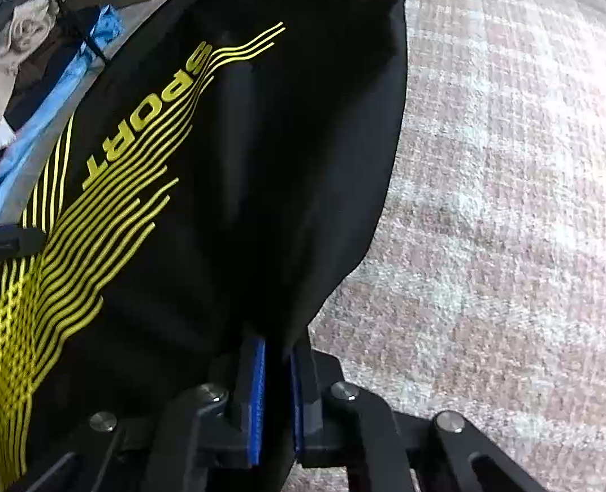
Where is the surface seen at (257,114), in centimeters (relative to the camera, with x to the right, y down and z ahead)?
(-2.2, -6.4, 16.2)

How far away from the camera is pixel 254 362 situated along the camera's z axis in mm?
93

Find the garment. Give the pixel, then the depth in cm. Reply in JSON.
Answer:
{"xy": [253, 140], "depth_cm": 15.6}

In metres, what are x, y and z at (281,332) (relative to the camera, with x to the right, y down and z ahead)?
(-0.007, 0.029, 0.113)

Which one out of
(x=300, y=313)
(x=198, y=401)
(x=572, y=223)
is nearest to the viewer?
(x=198, y=401)

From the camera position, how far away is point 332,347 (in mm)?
187

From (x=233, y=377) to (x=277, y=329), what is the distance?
0.03 metres

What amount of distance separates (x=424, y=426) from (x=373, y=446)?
19mm

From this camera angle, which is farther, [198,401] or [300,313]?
[300,313]

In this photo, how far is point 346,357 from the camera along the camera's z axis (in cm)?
18.4

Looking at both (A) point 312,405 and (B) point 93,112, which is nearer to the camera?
(A) point 312,405

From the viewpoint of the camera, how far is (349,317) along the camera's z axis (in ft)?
0.63

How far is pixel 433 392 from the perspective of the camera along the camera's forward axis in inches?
6.63

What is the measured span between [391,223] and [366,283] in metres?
0.04

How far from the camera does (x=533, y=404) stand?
150 mm

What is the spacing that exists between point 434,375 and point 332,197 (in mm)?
115

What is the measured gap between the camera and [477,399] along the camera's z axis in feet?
0.53

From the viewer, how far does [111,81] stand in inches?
8.10
